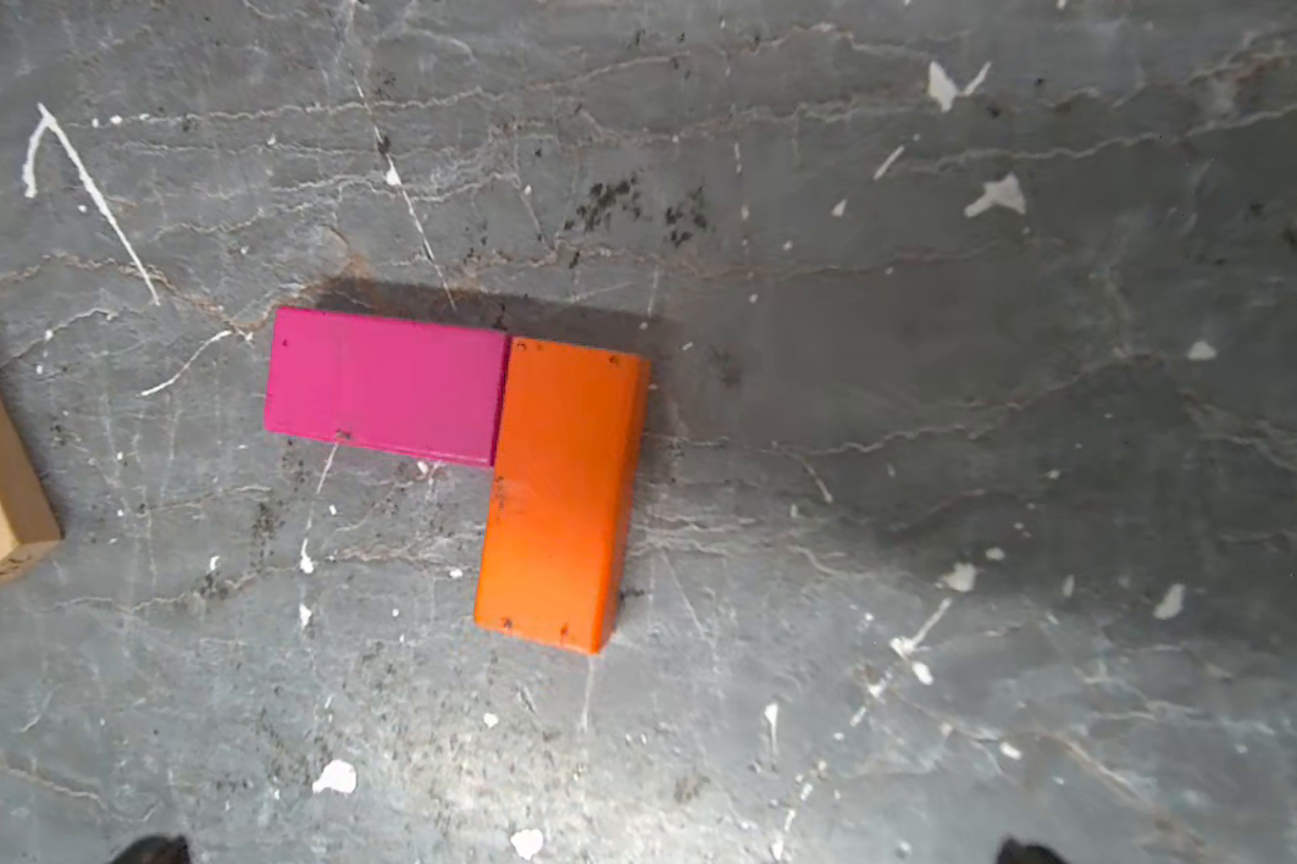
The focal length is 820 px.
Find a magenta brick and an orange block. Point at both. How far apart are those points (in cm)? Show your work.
Magenta brick: at (372, 383), depth: about 18.8 cm
Orange block: at (576, 393), depth: about 17.6 cm
Gap across the image: about 4.7 cm
Depth gap = 18.8 - 17.6 = 1.2 cm
Distance = sqrt(gap across the image^2 + depth gap^2) = sqrt(4.7^2 + 1.2^2) = 4.9 cm
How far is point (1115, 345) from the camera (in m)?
0.161
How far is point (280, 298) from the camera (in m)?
0.213
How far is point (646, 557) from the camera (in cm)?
18.6
